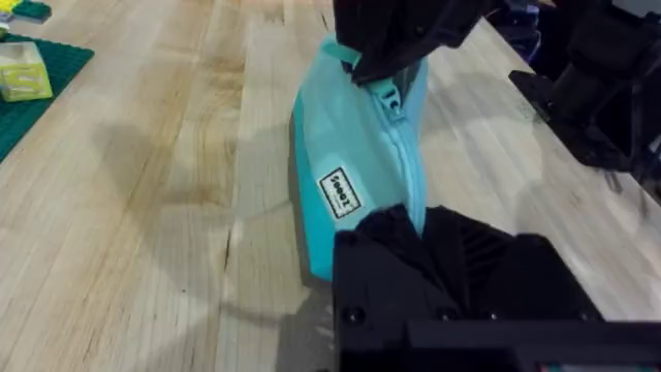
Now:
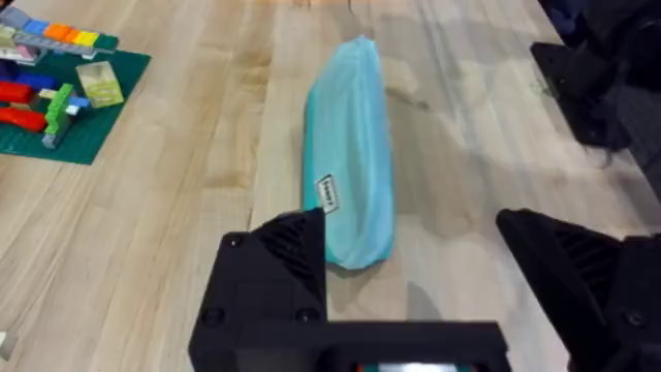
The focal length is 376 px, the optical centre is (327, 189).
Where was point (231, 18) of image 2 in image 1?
[196, 24]
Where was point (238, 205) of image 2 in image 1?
[211, 225]
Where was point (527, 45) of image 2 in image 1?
[505, 74]
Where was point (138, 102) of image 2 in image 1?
[73, 100]
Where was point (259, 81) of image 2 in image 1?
[232, 86]
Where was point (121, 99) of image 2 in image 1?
[49, 93]
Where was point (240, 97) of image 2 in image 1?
[209, 102]
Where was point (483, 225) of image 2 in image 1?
hidden
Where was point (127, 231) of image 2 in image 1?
[42, 264]
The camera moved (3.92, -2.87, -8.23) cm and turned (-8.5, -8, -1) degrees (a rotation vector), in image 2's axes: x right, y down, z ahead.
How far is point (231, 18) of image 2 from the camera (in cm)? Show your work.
Same point in image 1: (196, 24)
Lens distortion: small
Corrected for the turn = (196, 24) rotated by (8.5, 8, 1) degrees = (248, -41)
Disparity in y = -41 - 18 = -59 px
Pixels from centre = -41 - 189 = -230 px
Depth = (focal length × move down - pixels from centre × move ahead) / disparity = (376 × (-2.87) - (-230) × (-8.23)) / (-59) = (-1079.12 - 1892.9) / (-59) = -2972.02 / (-59) = 50.4 cm
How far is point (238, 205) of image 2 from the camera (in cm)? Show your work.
Same point in image 1: (211, 225)
Lens distortion: small
Corrected for the turn = (211, 225) rotated by (8.5, 8, 1) degrees = (267, 167)
Disparity in y = 167 - 205 = -38 px
Pixels from centre = 167 - 189 = -22 px
Depth = (focal length × move down - pixels from centre × move ahead) / disparity = (376 × (-2.87) - (-22) × (-8.23)) / (-38) = (-1079.12 - 181.06) / (-38) = -1260.18 / (-38) = 33.2 cm
